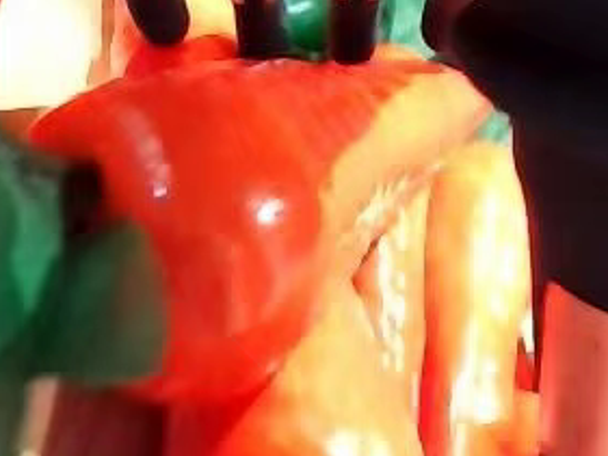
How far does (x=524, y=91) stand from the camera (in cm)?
6.0

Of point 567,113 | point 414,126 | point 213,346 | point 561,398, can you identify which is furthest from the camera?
point 414,126

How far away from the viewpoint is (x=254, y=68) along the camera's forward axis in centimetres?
12.5

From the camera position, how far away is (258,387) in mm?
115

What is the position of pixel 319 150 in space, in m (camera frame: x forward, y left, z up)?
(0.116, -0.003, 0.014)

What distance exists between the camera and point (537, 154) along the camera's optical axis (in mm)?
65

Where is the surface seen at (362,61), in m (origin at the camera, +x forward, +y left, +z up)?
(0.163, -0.015, 0.042)

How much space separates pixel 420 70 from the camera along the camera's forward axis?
16.4 centimetres

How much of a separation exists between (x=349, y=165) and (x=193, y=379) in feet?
0.153

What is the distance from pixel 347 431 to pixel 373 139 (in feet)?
0.182

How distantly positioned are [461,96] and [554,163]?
109mm

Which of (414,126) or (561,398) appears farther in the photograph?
(414,126)

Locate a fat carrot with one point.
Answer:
[236, 202]

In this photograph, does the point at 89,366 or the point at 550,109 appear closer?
the point at 550,109

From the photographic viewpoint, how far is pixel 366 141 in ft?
0.418

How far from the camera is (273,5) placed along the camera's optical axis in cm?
15.5

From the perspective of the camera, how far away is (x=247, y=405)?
4.52 inches

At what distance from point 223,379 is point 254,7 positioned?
0.293 ft
